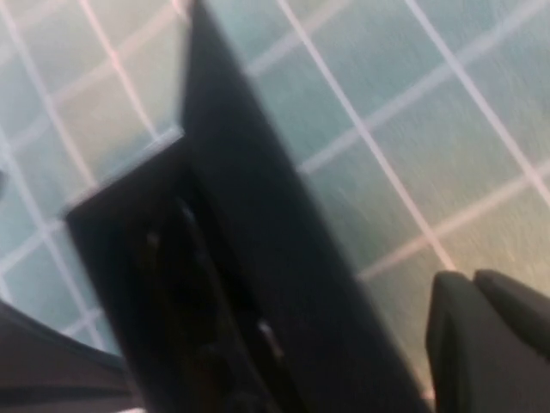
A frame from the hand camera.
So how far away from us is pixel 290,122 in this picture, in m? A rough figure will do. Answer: Roughly 0.22 m from the viewpoint.
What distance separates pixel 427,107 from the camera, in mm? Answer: I'd estimate 198 mm.
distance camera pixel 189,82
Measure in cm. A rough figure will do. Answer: It's about 24 cm away.
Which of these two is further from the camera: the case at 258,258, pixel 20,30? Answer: Looks like pixel 20,30.
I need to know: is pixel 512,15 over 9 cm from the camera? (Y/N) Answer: Y
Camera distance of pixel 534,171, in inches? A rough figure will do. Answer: Looks like 7 in.
